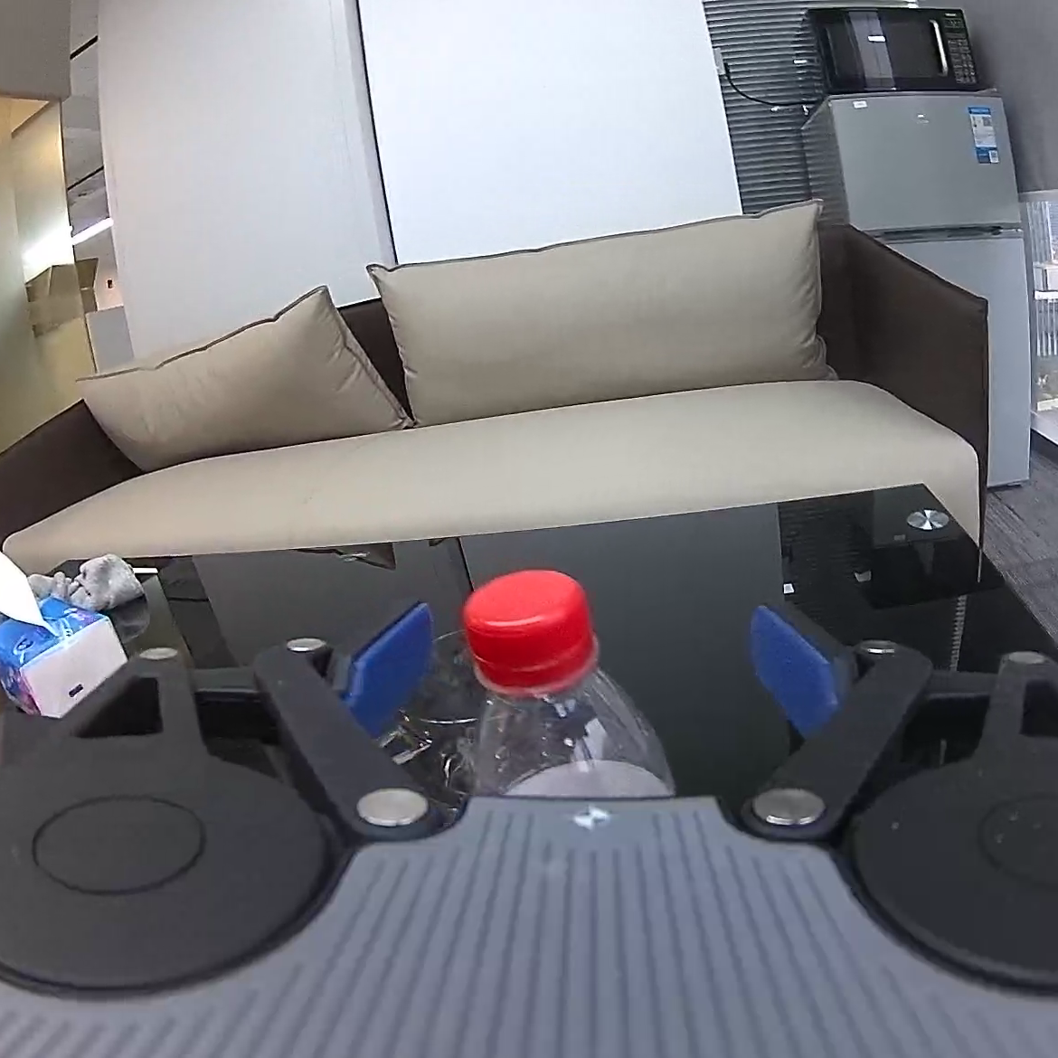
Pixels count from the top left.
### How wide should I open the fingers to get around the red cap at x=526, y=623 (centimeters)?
Roughly 3.3 centimeters.

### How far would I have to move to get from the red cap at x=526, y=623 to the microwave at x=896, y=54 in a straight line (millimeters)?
Roughly 1867 millimeters.

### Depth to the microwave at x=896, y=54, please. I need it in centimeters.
It's roughly 141.5 centimeters from the lens.

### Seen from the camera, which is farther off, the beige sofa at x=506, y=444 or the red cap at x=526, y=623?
It would be the beige sofa.

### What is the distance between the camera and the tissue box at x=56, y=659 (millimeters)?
419 millimeters.

